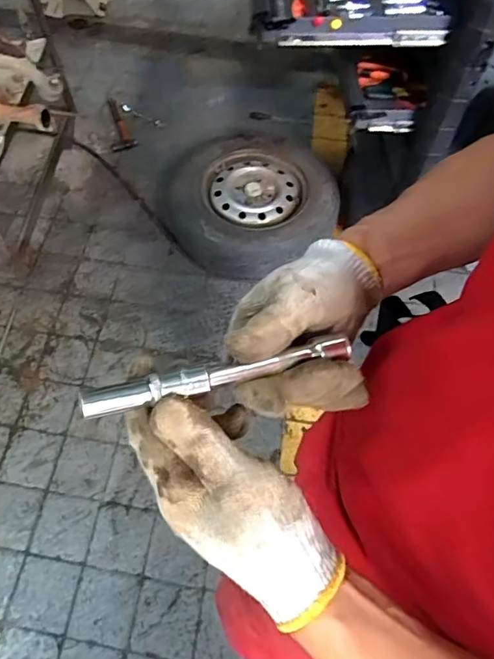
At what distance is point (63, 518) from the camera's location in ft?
4.60

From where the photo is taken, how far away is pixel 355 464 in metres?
0.47

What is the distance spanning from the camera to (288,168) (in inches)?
71.92

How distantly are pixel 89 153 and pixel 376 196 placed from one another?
1149 millimetres

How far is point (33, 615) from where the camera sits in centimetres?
129.8

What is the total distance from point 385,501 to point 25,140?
2.04m

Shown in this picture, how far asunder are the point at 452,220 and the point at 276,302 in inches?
8.16

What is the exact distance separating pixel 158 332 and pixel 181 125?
1.01m

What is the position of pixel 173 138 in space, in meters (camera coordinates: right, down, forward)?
(-0.317, -0.822, 2.116)

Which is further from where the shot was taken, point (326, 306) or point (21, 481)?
point (21, 481)

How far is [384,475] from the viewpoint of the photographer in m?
0.41

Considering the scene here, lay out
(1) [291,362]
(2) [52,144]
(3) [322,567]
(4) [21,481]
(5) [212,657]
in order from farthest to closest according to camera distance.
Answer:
1. (2) [52,144]
2. (4) [21,481]
3. (5) [212,657]
4. (1) [291,362]
5. (3) [322,567]

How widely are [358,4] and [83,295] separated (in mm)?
1186

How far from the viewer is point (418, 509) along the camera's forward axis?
1.227 ft

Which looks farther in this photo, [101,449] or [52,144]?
[52,144]

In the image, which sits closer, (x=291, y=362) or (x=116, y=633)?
(x=291, y=362)

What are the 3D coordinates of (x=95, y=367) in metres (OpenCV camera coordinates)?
(-0.478, 0.113, 1.598)

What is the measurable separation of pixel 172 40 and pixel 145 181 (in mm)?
954

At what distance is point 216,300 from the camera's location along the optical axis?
172.8 centimetres

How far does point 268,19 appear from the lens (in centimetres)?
102.4

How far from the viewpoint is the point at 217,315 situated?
5.578 feet

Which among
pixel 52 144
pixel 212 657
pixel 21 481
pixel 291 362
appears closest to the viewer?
pixel 291 362

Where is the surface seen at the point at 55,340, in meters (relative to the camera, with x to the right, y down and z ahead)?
(-0.619, 0.032, 1.627)
